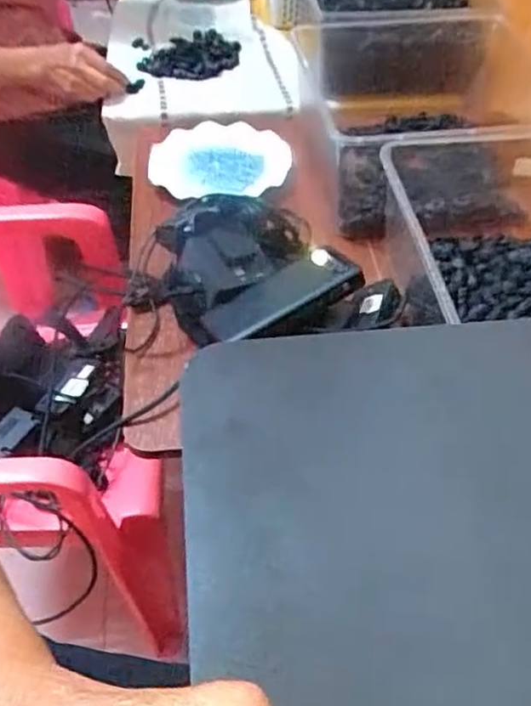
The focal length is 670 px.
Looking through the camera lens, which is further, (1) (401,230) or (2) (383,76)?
(2) (383,76)

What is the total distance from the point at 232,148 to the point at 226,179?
48mm

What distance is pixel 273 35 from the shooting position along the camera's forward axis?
129.1cm

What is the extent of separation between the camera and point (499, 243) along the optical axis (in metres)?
0.76

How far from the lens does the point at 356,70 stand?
1.17 m

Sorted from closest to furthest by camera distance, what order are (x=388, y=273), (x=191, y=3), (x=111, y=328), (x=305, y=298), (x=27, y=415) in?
(x=305, y=298) → (x=388, y=273) → (x=27, y=415) → (x=111, y=328) → (x=191, y=3)

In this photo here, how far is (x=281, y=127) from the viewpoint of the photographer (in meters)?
1.04

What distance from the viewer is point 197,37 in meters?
1.30

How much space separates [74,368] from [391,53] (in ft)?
2.33

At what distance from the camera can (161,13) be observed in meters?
1.41

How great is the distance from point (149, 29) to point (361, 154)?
0.59 m

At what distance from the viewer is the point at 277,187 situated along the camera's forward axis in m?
0.87

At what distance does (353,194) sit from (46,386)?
46.4 centimetres

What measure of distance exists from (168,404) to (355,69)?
0.81 metres

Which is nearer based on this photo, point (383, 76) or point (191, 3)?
point (383, 76)

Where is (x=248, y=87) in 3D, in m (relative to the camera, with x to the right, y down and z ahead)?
(-0.030, -0.469, 1.181)

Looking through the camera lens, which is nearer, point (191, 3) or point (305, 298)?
point (305, 298)

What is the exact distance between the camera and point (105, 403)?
88.9 centimetres

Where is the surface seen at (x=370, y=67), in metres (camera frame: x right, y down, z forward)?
(0.178, -0.486, 1.146)

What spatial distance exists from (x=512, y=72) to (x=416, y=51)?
0.15m

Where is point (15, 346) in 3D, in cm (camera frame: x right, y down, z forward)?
(-33.3, -0.9, 88.3)

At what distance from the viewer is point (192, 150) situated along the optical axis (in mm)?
938

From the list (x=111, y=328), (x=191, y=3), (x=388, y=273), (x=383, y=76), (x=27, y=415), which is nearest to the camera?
(x=388, y=273)
